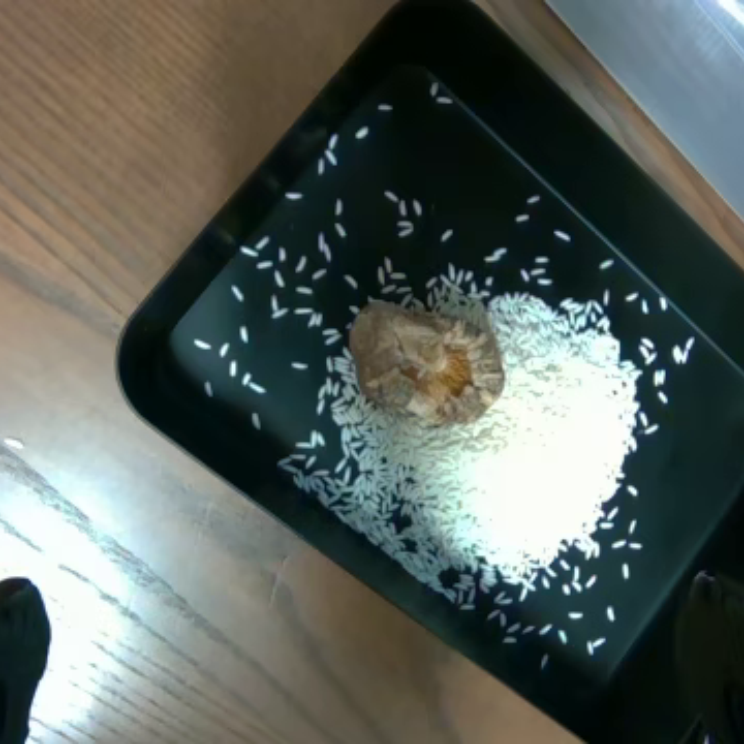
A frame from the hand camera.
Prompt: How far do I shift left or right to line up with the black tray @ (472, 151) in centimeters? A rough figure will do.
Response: Right: 5 cm.

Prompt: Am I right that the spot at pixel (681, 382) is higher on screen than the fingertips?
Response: Yes.

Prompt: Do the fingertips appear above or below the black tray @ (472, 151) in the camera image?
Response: Below.

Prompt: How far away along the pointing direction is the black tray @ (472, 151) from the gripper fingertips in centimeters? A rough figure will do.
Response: Approximately 22 cm.

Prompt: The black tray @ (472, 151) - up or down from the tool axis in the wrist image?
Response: Up.

